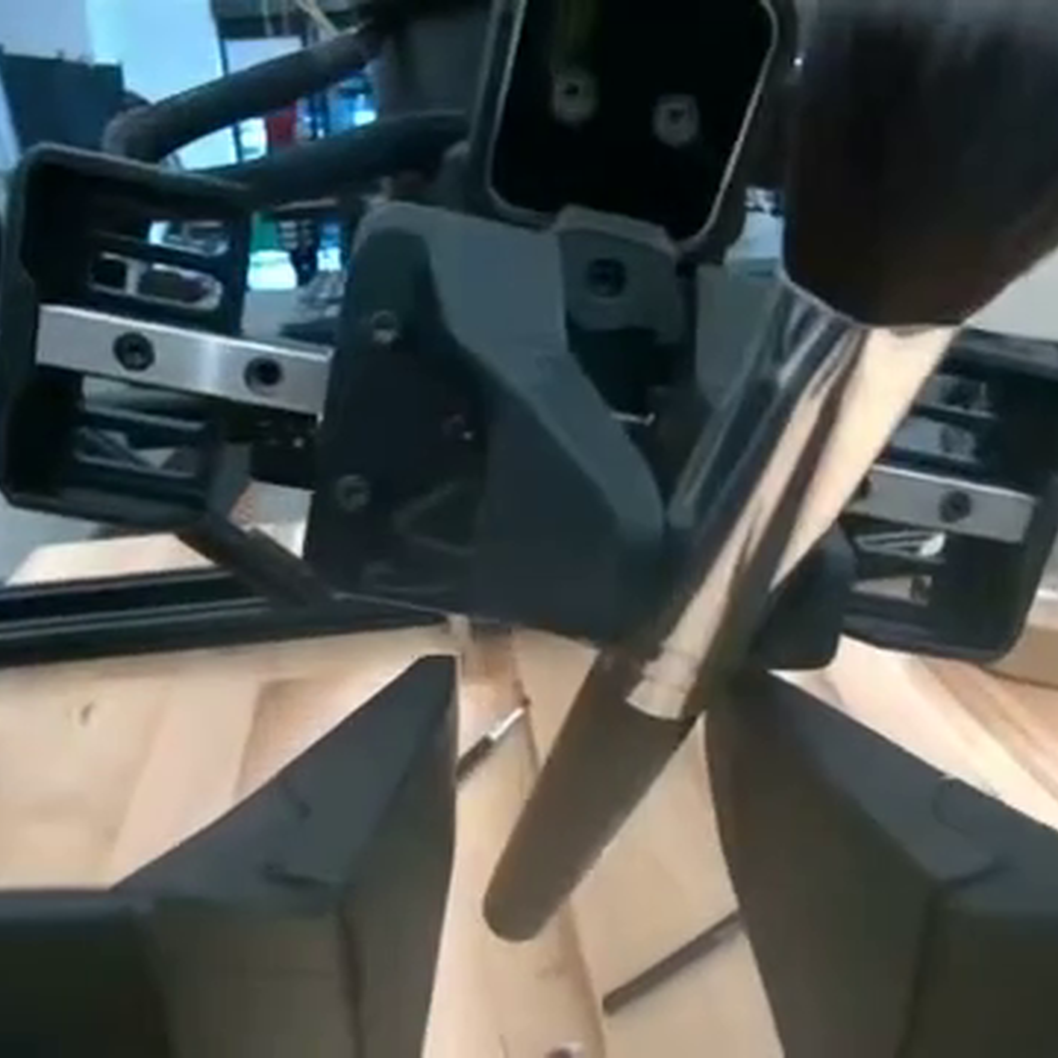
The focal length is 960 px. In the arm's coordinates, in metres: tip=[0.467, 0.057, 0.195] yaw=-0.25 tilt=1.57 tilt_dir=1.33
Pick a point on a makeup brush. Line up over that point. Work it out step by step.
Makeup brush: pixel (983, 116)
Going straight down, the gripper lands at: (591, 694)
Offset right in the picture ≈ 0.023 m
Offset up in the picture ≈ -0.030 m (measured in the arm's xy plane; from this camera angle, the point appears above the landing spot)
Picture right, in the arm's axes = (cos(yaw), sin(yaw)) = (cos(-0.25), sin(-0.25)) = (0.969, -0.247)
Picture up, in the arm's axes = (-sin(yaw), cos(yaw)) = (0.247, 0.969)
Move = offset right × picture right + offset up × picture up = 0.023 × (0.969, -0.247) + (-0.030) × (0.247, 0.969) = (0.015, -0.035) m
Target = tip + move = (0.467, 0.057) + (0.015, -0.035) = (0.482, 0.022) m
Distance to move = √(0.015² + (-0.035)²) = 0.038 m
Lined up before moving (within 0.02 m)? 0.038 ≥ 0.02, so no
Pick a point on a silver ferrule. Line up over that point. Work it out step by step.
Silver ferrule: pixel (818, 407)
Going straight down, the gripper lands at: (591, 694)
Offset right in the picture ≈ 0.017 m
Offset up in the picture ≈ -0.019 m (measured in the arm's xy plane; from this camera angle, the point appears above the landing spot)
Picture right, in the arm's axes = (cos(yaw), sin(yaw)) = (cos(-0.25), sin(-0.25)) = (0.969, -0.247)
Picture up, in the arm's axes = (-sin(yaw), cos(yaw)) = (0.247, 0.969)
Move = offset right × picture right + offset up × picture up = 0.017 × (0.969, -0.247) + (-0.019) × (0.247, 0.969) = (0.012, -0.023) m
Target = tip + move = (0.467, 0.057) + (0.012, -0.023) = (0.479, 0.034) m
Distance to move = √(0.012² + (-0.023)²) = 0.026 m
Lined up before moving (within 0.02 m)? 0.026 ≥ 0.02, so no
